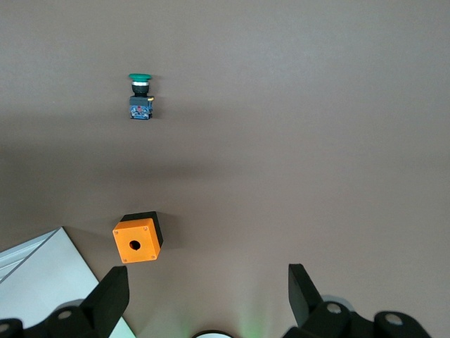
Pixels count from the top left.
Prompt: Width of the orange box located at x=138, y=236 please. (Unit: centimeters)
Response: 9.0 cm

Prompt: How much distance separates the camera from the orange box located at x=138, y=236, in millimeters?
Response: 531 mm

